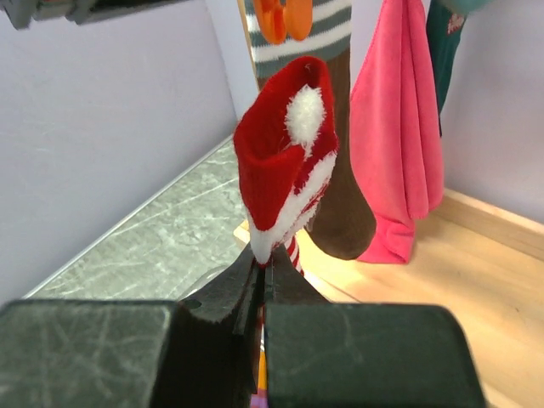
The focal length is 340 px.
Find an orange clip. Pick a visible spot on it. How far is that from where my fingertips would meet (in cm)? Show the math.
Where the fingertips would meet: at (266, 244), depth ≈ 14.9 cm
Orange clip: at (278, 20), depth ≈ 18.7 cm
Ahead = object depth − fingertip depth = 18.7 − 14.9 = 3.8 cm
Right of the fingertips ≈ 0.5 cm
Down from the fingertips ≈ -12.1 cm
Distance = √(ahead² + right² + down²) = √(3.8² + 0.5² + (-12.1)²) = 12.7 cm
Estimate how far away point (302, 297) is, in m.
0.081
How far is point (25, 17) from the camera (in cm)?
8.3
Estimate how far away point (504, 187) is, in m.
0.439
